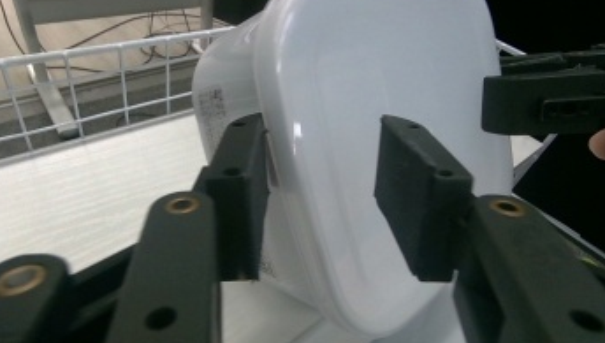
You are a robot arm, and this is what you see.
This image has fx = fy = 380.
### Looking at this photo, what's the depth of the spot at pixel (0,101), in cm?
144.0

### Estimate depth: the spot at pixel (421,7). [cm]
15.2

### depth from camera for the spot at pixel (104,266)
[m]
0.071

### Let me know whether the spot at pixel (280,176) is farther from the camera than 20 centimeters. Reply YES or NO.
NO

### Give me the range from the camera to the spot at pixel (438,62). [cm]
16.6

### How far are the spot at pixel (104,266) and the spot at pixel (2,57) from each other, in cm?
204.2

